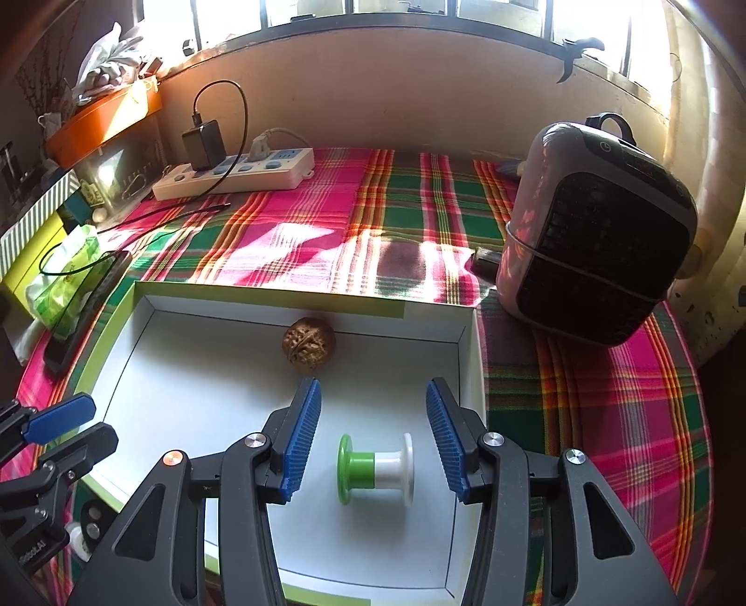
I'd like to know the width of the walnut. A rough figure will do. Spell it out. twenty-nine millimetres
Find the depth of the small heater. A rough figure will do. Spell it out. one hundred one millimetres
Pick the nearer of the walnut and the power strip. the walnut
